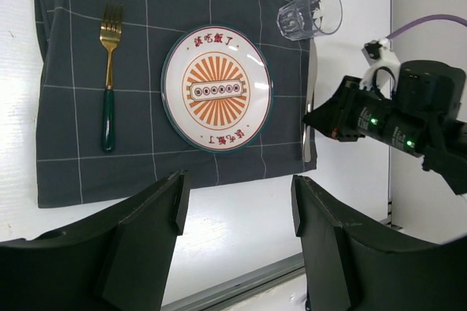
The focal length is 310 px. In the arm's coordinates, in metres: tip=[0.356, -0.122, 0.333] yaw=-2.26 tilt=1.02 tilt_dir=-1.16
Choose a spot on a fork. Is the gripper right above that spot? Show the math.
Fork: at (110, 34)
Spot straight below the gripper: (104, 153)
Gap right in the picture ≈ 0.006 m
Gap up in the picture ≈ 0.156 m
Picture right, in the arm's axes = (cos(yaw), sin(yaw)) = (cos(-2.26), sin(-2.26)) = (-0.636, -0.772)
Picture up, in the arm's axes = (-sin(yaw), cos(yaw)) = (0.772, -0.636)
Move = gap right × picture right + gap up × picture up = 0.006 × (-0.636, -0.772) + 0.156 × (0.772, -0.636) = (0.117, -0.104) m
Goal = tip + move = (0.356, -0.122) + (0.117, -0.104) = (0.473, -0.226) m
Length of the move = √(0.117² + (-0.104)²) = 0.157 m
Lined up (within 0.02 m)? 0.157 ≥ 0.02, so no
